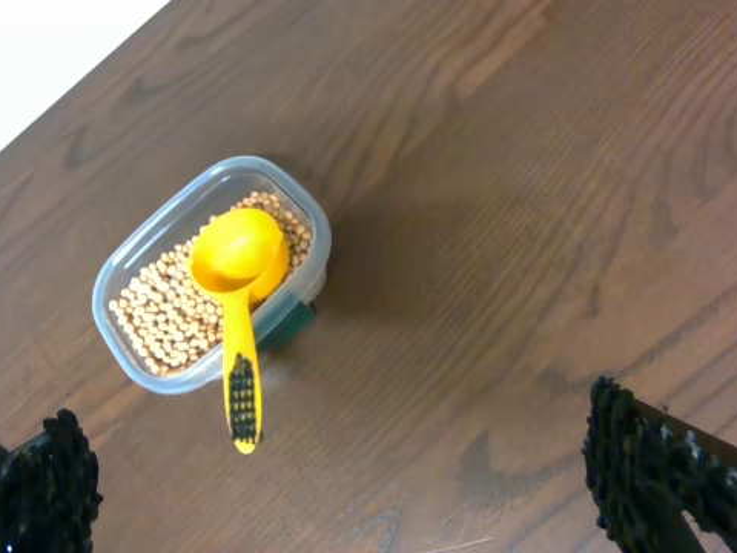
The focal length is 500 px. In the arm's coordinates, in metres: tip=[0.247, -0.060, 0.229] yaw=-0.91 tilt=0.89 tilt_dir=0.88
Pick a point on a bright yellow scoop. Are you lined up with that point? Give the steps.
Bright yellow scoop: pixel (238, 266)
Where the gripper would land if it went straight down: (428, 491)
Gap right in the picture ≈ -0.107 m
Gap up in the picture ≈ 0.135 m
Picture right, in the arm's axes = (cos(yaw), sin(yaw)) = (cos(-0.91), sin(-0.91)) = (0.614, -0.790)
Picture up, in the arm's axes = (-sin(yaw), cos(yaw)) = (0.790, 0.614)
Move = gap right · picture right + gap up · picture up = -0.107 · (0.614, -0.790) + 0.135 · (0.790, 0.614) = (0.041, 0.167) m
Goal = tip + move = (0.247, -0.060) + (0.041, 0.167) = (0.288, 0.107) m
Length of the move = √(0.041² + 0.167²) = 0.172 m
Lined up (within 0.02 m)? 0.172 ≥ 0.02, so no
